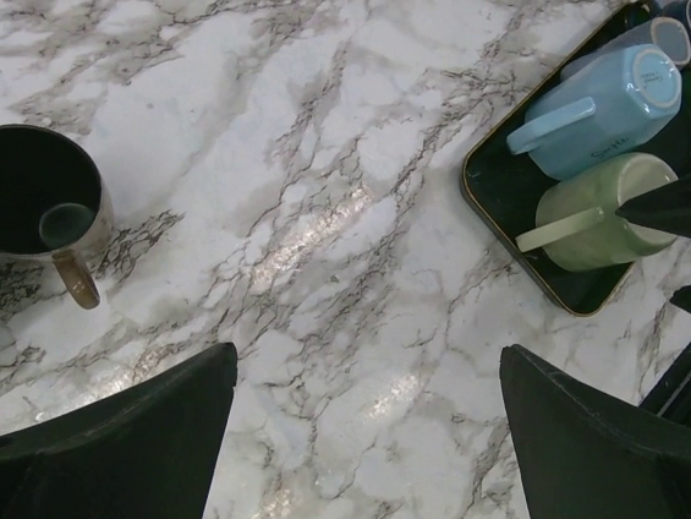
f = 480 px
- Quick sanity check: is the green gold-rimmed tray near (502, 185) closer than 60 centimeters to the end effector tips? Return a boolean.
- true
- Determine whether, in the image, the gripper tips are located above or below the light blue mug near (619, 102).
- below
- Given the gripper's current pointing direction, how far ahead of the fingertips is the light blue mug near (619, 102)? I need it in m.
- 0.255 meters
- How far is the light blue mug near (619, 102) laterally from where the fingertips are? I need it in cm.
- right by 18.0 centimeters
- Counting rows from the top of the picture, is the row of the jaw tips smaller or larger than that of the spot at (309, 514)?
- smaller
